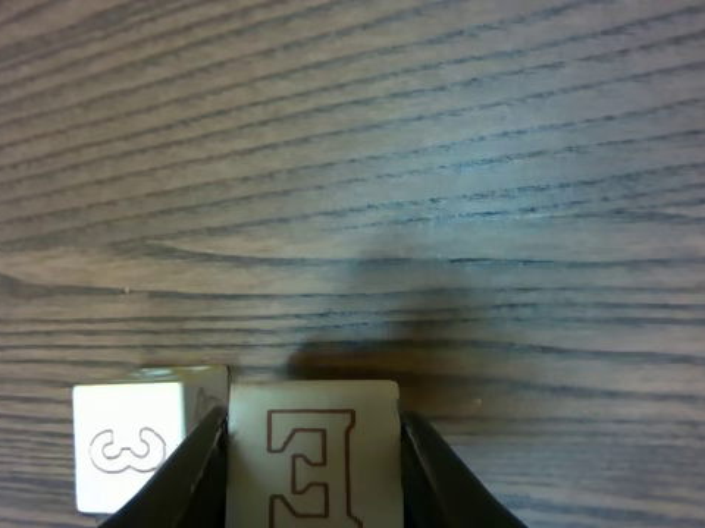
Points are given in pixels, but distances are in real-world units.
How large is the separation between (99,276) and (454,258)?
0.108 m

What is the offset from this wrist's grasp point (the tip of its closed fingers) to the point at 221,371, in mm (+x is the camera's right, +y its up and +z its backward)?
(-29, 4, -37)

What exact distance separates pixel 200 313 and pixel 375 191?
2.46 inches

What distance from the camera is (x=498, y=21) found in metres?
0.135

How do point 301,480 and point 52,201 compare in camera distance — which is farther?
point 52,201

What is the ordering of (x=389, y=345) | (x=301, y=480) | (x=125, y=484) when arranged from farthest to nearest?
1. (x=389, y=345)
2. (x=125, y=484)
3. (x=301, y=480)

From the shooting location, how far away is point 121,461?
0.353ft

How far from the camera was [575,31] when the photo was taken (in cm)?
13.2

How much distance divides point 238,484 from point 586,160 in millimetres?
114

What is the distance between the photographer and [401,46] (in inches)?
5.41

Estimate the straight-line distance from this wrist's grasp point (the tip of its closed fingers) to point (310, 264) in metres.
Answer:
0.054

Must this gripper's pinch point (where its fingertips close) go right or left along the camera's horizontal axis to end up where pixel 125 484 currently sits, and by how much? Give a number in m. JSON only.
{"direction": "left", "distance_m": 0.045}

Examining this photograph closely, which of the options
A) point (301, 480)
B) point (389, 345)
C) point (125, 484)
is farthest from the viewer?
point (389, 345)

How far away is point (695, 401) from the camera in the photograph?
0.121 metres

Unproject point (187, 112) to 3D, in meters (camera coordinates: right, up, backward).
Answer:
(-0.052, 0.047, -0.145)

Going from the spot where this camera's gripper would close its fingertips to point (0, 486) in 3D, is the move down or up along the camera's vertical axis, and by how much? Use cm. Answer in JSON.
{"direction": "down", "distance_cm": 3.7}

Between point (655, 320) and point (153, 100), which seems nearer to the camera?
point (655, 320)

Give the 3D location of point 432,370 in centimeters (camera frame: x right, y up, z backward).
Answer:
(2.1, -2.8, -13.0)

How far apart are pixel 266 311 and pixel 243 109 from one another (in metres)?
0.062

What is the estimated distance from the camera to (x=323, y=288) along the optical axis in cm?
13.5

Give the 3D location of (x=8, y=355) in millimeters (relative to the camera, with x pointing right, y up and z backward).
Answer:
(-113, -30, -147)

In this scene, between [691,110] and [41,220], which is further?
[41,220]

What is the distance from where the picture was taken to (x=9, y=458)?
0.144 m

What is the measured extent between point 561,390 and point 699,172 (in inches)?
2.54

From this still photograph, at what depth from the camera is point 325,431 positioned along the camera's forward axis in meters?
0.086

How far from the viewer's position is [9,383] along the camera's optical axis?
146 millimetres

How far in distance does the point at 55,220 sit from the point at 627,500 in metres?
0.181
